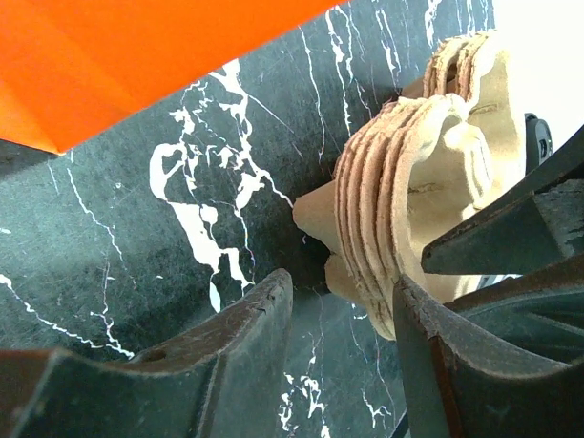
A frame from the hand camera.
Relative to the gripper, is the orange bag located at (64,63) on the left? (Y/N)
Y
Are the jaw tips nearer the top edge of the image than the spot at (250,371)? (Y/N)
Y
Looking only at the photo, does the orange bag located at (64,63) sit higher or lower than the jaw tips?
higher
